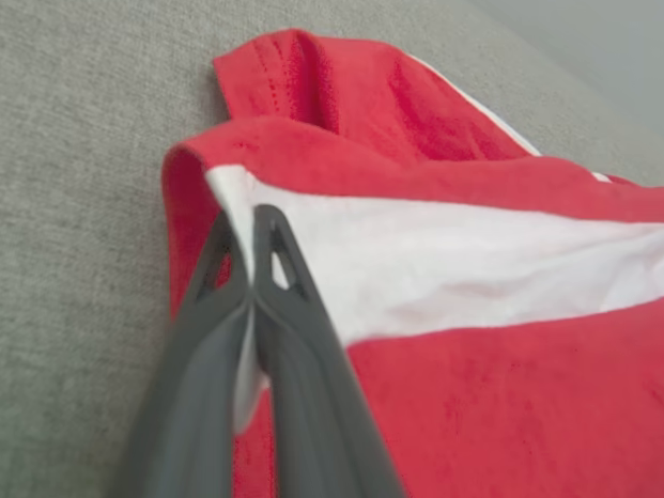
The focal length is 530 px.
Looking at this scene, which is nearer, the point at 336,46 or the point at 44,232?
the point at 44,232

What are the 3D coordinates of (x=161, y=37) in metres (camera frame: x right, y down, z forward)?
(-0.049, -0.061, 0.143)

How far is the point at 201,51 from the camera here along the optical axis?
5.93 inches

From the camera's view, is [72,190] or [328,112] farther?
[328,112]

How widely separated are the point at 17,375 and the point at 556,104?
0.320m

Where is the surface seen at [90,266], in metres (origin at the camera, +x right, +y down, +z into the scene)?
(-0.050, 0.004, 0.105)

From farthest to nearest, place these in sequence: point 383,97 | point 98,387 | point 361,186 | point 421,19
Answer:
point 421,19 > point 383,97 > point 361,186 > point 98,387

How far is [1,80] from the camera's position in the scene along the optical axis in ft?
0.352

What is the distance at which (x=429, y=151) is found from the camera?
178 mm

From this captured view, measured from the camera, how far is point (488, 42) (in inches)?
12.00

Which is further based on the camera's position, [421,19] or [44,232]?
[421,19]

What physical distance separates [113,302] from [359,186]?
0.065m

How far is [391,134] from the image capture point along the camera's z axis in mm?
171

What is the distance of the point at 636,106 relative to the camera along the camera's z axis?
89.1cm

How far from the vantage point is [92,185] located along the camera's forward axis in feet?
0.367

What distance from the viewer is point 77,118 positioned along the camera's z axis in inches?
4.55

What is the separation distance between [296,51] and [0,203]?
0.087 m

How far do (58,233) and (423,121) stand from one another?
12.2 centimetres

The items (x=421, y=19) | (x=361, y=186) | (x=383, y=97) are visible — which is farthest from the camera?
(x=421, y=19)

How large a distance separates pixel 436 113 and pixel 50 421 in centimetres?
14.4

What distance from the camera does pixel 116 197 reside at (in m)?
0.114

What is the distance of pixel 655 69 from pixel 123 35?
0.918m

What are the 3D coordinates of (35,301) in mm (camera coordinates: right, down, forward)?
(-57, 11, 96)
